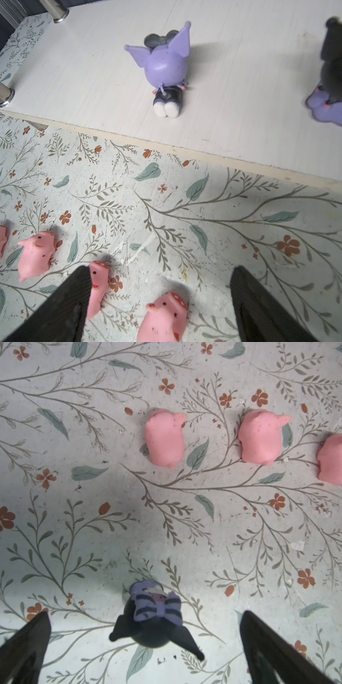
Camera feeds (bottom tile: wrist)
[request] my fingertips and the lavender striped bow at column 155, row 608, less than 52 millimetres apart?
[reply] Yes.
